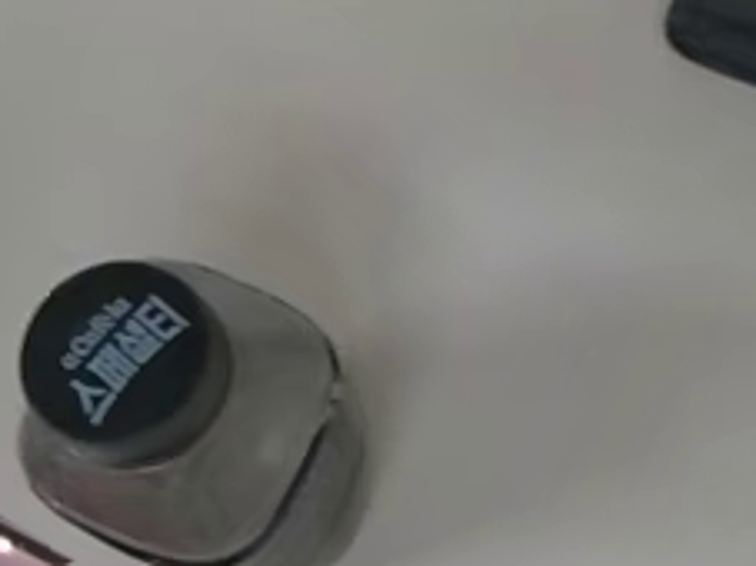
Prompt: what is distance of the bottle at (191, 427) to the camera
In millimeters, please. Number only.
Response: 265

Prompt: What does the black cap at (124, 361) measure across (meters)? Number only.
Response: 0.042

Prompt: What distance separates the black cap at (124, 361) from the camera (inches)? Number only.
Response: 10.3

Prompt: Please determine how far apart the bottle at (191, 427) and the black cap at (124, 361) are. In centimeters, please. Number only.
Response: 1.9

